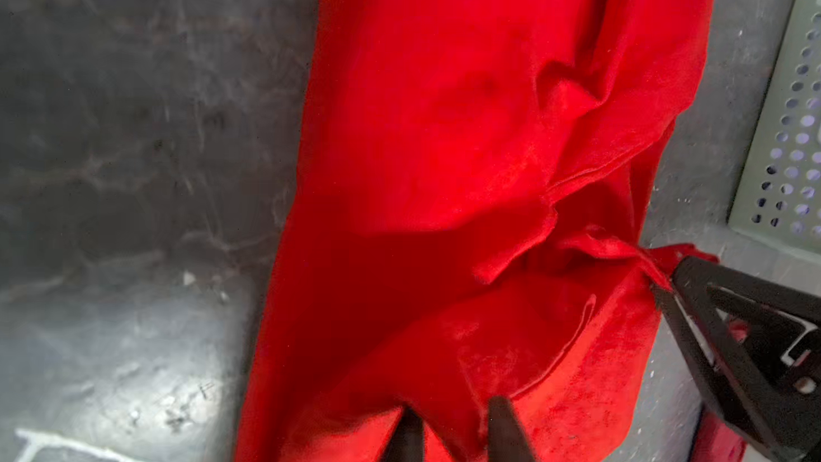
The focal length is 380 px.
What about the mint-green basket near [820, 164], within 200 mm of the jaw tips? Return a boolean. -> False
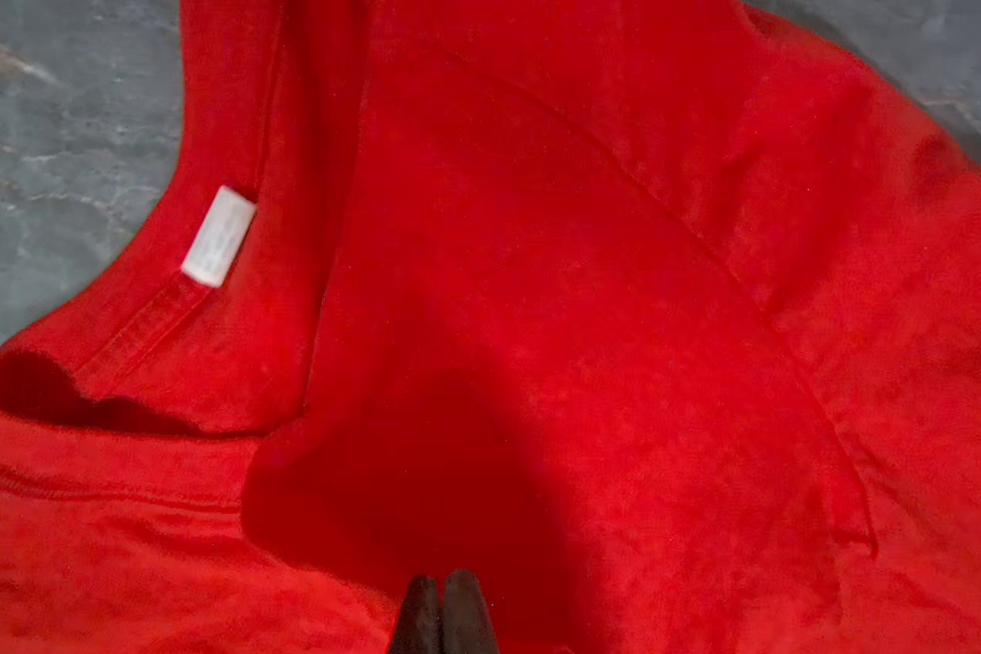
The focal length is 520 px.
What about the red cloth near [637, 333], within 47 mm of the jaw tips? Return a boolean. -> False
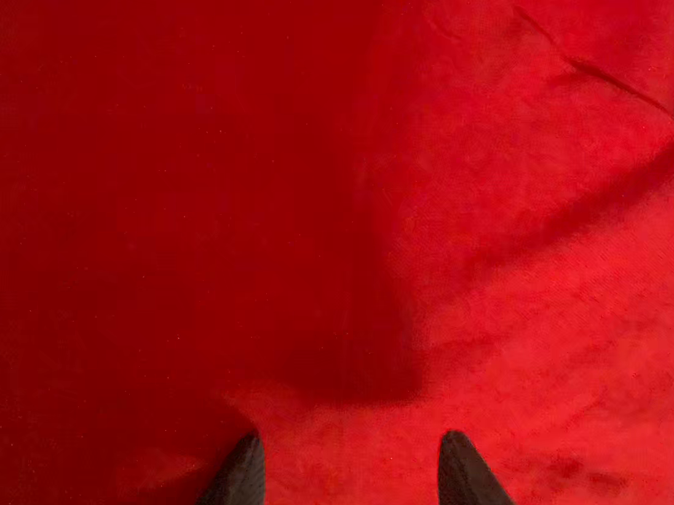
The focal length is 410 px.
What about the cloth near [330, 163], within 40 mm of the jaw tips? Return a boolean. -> False
